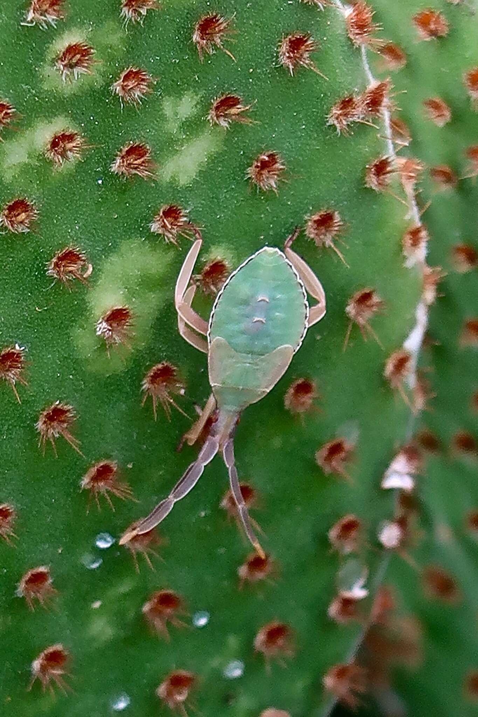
The true width of the green insect nymph is 5 mm.
The estimated length of the green insect nymph is 17 mm.
